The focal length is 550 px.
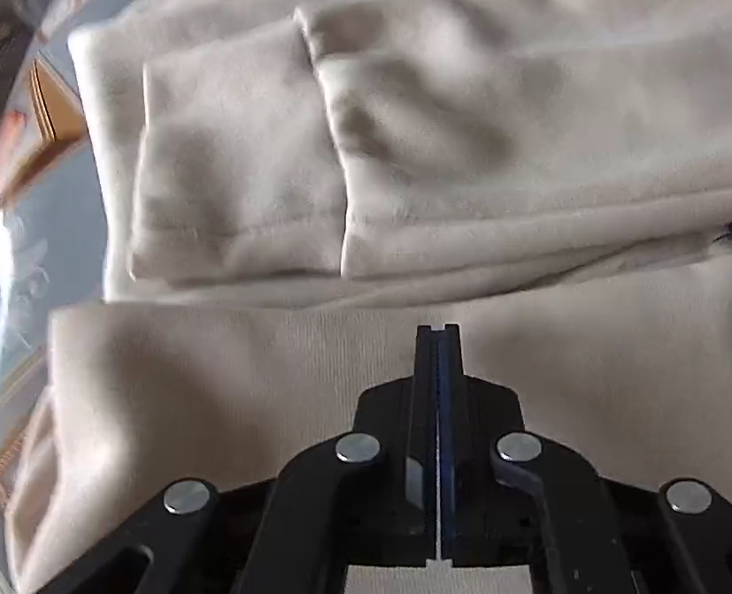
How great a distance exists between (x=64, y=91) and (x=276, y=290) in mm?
188

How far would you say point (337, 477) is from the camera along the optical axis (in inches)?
2.98

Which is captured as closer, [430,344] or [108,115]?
[430,344]

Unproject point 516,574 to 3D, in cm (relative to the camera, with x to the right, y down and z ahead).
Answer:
(3.5, 7.2, 12.2)

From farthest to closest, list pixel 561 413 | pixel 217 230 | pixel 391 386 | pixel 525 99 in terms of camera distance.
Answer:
pixel 525 99 > pixel 217 230 > pixel 561 413 > pixel 391 386

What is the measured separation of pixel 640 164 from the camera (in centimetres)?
16.0

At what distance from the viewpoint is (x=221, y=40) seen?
20.8 centimetres

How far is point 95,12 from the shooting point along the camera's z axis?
0.920ft

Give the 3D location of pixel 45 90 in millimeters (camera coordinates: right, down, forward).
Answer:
(-179, -103, 245)

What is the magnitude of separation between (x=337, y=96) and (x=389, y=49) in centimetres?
3.9

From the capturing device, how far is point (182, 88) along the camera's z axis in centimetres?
19.4

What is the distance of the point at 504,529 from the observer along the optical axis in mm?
71

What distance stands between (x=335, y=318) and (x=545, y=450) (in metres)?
0.077

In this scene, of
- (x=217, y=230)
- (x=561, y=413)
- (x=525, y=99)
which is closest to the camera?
(x=561, y=413)

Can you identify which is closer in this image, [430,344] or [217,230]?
[430,344]

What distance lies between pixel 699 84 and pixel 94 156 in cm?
26.4

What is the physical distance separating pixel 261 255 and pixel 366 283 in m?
0.031

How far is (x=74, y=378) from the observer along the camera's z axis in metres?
0.125

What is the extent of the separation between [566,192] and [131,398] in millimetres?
133

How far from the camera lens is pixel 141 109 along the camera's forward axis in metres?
0.195

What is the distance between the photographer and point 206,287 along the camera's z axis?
155 mm

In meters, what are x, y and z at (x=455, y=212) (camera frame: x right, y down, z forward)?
(0.025, -0.024, 0.152)

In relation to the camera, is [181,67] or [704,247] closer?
[704,247]
